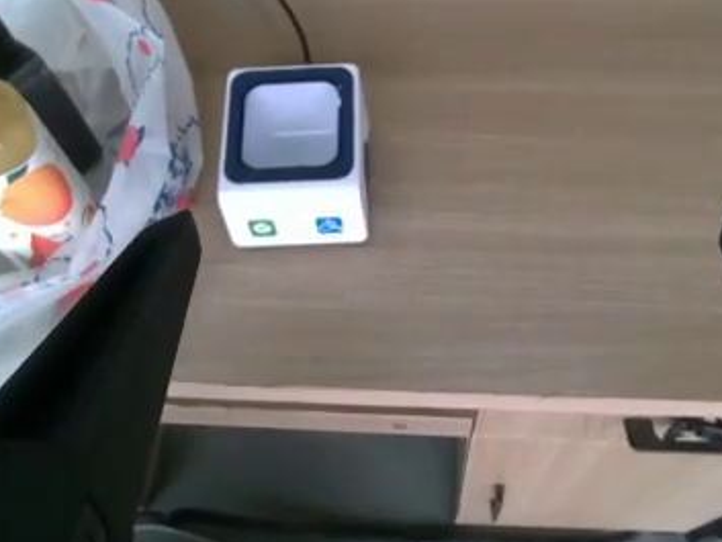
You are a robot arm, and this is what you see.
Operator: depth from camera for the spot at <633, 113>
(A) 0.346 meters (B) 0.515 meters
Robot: B
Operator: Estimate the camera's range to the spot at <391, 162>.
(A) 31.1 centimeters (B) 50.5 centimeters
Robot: B
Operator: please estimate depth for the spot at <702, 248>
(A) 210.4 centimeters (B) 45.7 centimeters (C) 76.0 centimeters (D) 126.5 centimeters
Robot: B
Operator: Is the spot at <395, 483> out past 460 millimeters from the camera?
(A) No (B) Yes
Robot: B
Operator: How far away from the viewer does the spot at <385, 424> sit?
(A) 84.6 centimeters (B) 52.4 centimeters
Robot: B
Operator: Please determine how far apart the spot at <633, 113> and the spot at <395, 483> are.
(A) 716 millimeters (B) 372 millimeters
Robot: A
